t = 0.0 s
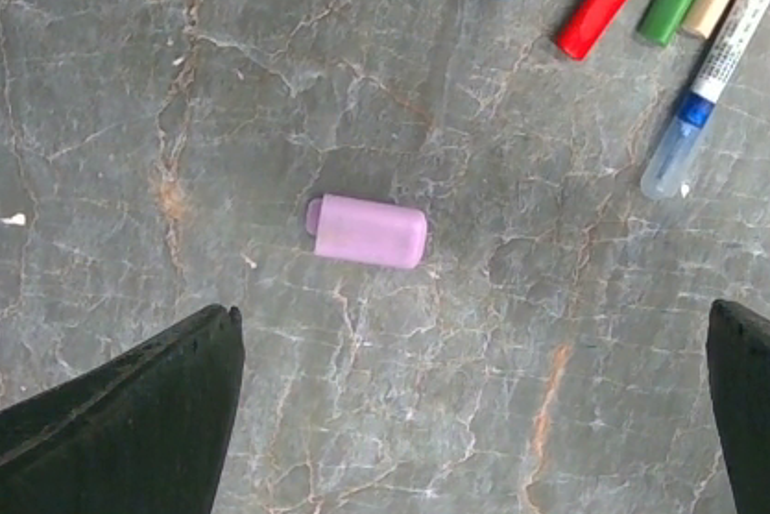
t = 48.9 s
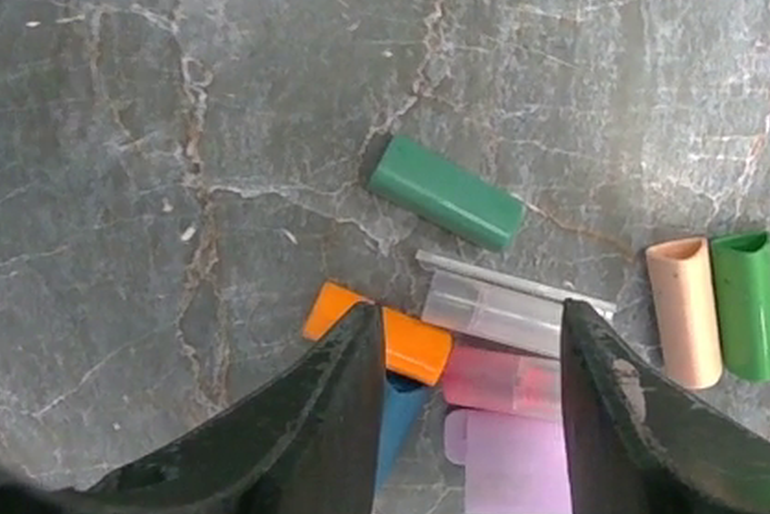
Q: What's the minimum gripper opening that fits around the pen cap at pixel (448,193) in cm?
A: 1.3
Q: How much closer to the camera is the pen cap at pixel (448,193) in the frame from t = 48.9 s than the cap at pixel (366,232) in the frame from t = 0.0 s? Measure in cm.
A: 13.5
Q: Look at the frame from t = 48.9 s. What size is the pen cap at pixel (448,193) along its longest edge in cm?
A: 3.5
